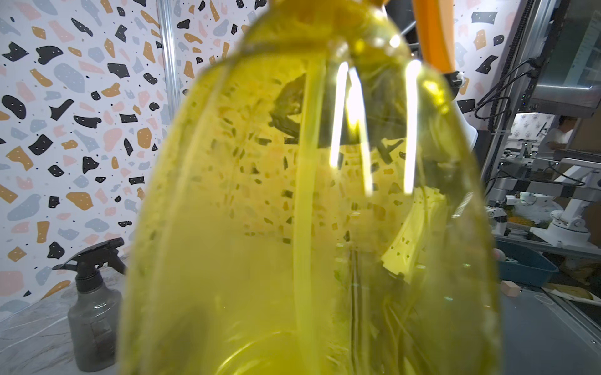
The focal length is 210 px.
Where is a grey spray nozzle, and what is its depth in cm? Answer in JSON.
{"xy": [101, 253], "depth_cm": 33.5}
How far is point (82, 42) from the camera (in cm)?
51.7
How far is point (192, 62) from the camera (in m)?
0.733
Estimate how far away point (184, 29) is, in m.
0.705
